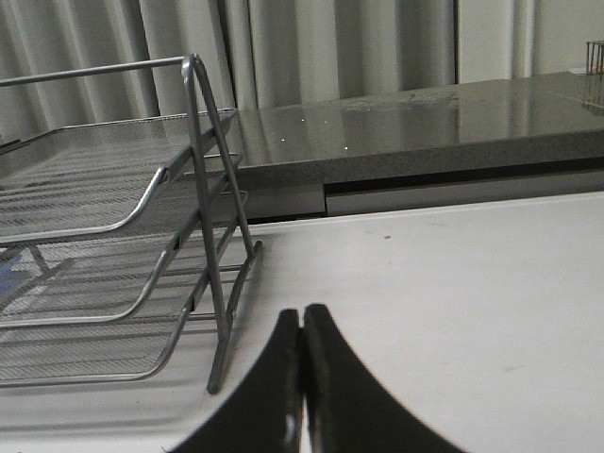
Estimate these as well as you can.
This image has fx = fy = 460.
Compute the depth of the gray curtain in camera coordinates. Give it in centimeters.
124.1 cm.
